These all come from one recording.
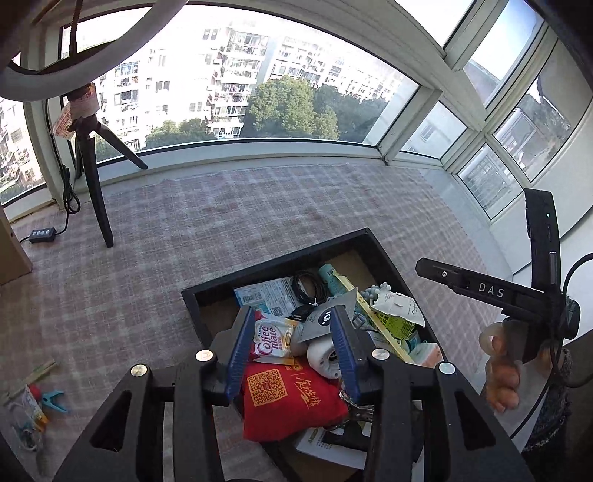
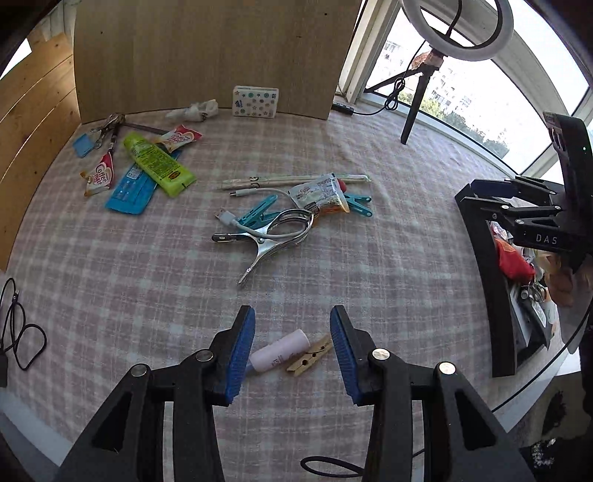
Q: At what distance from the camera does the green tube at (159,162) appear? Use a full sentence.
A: The camera sees the green tube at (159,162) at a depth of 25.0 cm.
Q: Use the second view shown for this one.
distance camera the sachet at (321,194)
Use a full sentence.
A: Relative to the camera, the sachet at (321,194) sits at a depth of 25.7 cm.
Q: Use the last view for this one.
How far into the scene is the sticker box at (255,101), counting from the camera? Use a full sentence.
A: The sticker box at (255,101) is at a depth of 30.5 cm.
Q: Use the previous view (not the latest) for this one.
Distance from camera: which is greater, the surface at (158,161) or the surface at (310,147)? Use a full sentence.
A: Looking at the surface at (158,161) and the surface at (310,147), the one further back is the surface at (310,147).
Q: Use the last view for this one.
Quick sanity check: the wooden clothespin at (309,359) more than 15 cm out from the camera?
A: yes
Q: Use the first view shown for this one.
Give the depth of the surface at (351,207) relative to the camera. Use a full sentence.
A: The camera sees the surface at (351,207) at a depth of 48.4 cm.
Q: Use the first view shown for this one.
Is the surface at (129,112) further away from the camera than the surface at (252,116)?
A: no
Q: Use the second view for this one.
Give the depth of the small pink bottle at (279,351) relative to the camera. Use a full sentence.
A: The distance between the lens and the small pink bottle at (279,351) is 18.3 cm.
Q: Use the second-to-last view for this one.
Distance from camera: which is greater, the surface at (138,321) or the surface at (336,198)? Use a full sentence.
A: Of the surface at (138,321) and the surface at (336,198), the one sitting further away is the surface at (336,198).
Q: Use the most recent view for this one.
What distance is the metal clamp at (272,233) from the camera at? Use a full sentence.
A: The scene depth at the metal clamp at (272,233) is 24.7 cm.
